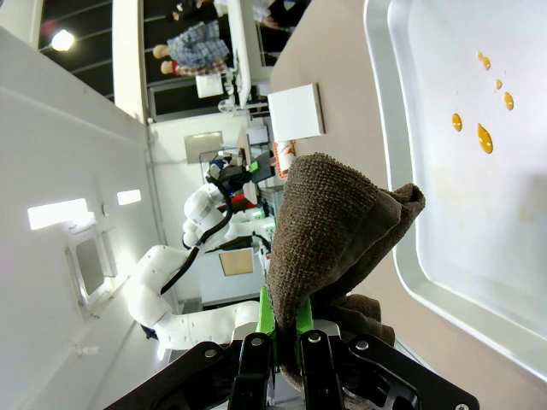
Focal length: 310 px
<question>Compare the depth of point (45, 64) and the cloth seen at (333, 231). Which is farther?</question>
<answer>Point (45, 64) is the farther one.</answer>
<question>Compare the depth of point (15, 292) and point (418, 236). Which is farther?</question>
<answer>Point (15, 292) is the farther one.</answer>
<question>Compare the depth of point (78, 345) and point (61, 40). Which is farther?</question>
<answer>Point (61, 40) is the farther one.</answer>
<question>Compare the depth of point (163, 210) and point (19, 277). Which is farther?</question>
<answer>Point (163, 210) is the farther one.</answer>
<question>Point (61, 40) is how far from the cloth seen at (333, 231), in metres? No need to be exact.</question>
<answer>Looks like 5.5 meters.</answer>
